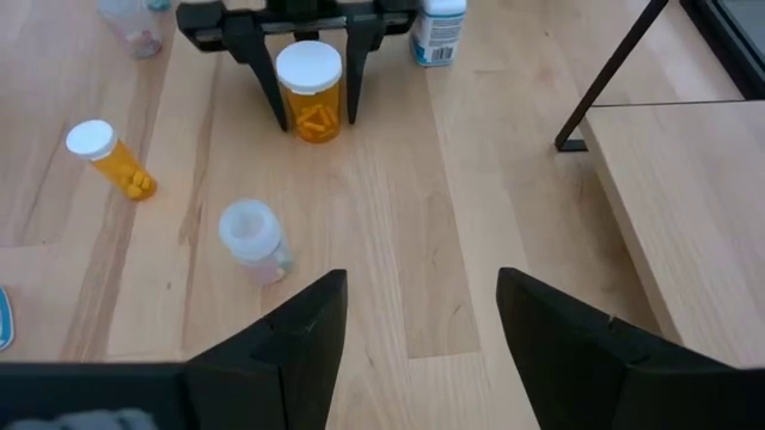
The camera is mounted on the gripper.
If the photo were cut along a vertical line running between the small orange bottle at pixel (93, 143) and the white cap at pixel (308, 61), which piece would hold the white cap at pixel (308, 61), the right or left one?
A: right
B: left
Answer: A
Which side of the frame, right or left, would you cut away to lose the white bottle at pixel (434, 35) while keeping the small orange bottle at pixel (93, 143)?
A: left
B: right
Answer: B
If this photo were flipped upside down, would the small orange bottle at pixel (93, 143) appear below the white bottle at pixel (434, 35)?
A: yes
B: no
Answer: B
